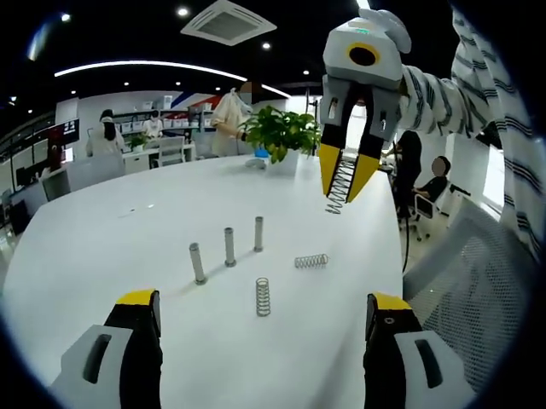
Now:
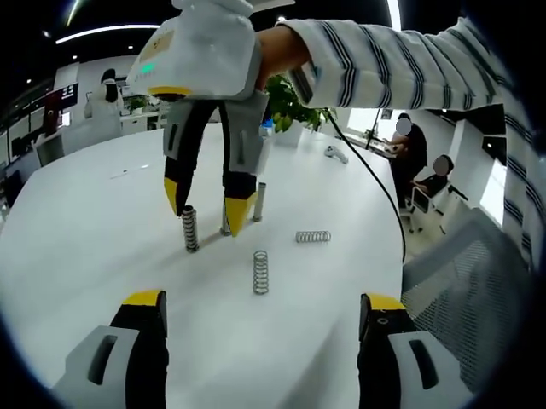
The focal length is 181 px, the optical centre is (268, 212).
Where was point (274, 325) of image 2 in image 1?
[276, 342]
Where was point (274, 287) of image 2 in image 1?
[275, 309]
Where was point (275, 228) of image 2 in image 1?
[276, 257]
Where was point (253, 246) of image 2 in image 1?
[255, 274]
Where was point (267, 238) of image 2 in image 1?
[268, 266]
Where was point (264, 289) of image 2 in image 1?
[266, 311]
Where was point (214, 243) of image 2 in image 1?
[219, 274]
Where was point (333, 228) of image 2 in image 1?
[331, 250]
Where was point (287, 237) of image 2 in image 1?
[287, 263]
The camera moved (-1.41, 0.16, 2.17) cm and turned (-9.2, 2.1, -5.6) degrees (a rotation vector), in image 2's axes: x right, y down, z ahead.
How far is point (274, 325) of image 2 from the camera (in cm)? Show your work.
In image 1: (276, 342)
Lens distortion: too large to triangulate
Depth ≈ 14.2 cm
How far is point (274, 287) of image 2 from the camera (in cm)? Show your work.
In image 1: (275, 309)
Lens distortion: too large to triangulate
Depth ≈ 17.8 cm
